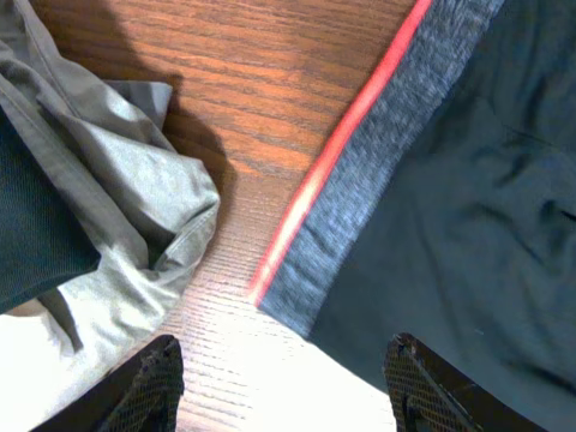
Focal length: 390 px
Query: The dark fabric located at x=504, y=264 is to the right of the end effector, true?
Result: yes
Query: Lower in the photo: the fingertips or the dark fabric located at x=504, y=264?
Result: The fingertips are lower in the photo.
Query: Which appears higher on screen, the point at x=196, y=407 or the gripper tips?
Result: The gripper tips are higher in the photo.
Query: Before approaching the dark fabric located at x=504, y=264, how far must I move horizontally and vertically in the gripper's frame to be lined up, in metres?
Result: It's 0.141 metres to the right and 0.064 metres down.
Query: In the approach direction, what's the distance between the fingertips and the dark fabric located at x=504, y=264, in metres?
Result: 0.138 metres along the approach axis.
